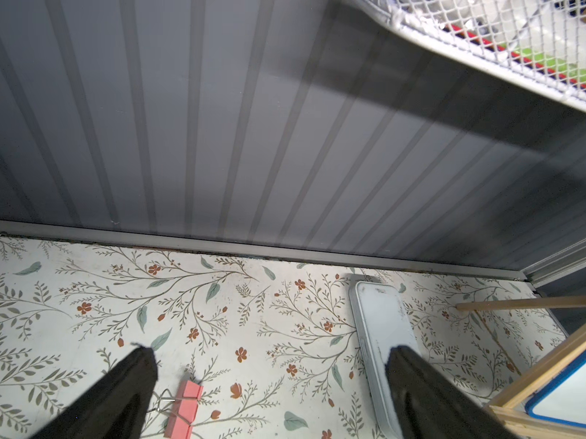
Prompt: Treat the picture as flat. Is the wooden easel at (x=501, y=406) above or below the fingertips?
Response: below

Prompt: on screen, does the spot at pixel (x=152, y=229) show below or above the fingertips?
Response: above

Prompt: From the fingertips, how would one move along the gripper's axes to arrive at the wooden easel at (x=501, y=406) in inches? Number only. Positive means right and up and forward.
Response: 11.6, -9.8, 4.5

